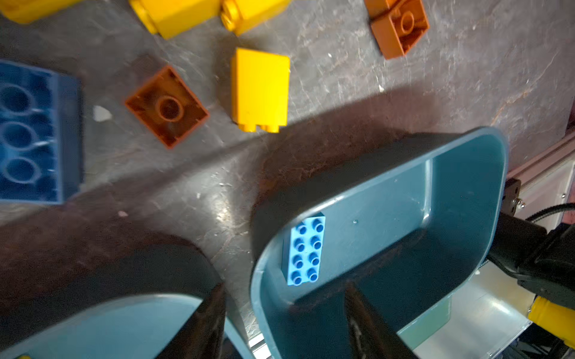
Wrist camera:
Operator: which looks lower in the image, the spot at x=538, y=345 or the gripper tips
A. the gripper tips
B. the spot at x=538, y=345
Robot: B
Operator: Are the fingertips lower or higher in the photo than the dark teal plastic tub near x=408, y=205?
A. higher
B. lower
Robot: B
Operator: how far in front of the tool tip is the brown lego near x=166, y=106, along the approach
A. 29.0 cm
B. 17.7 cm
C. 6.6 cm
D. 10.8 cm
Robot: C
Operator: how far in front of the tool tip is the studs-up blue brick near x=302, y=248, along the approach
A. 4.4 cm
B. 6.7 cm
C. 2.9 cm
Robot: B
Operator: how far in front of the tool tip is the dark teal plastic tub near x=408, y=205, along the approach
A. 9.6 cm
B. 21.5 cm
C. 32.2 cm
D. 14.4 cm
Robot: D
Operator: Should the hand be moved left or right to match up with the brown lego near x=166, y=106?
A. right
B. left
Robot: B
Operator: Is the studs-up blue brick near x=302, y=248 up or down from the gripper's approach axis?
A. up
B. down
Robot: B
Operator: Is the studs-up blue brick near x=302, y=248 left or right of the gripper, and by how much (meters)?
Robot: Right by 0.016 m
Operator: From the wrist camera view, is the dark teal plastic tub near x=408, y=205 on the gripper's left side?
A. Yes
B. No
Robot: B
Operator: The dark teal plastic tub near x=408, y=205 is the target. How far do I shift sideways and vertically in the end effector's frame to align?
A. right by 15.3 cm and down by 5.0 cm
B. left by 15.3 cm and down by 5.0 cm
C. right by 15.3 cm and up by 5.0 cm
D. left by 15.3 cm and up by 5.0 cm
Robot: A
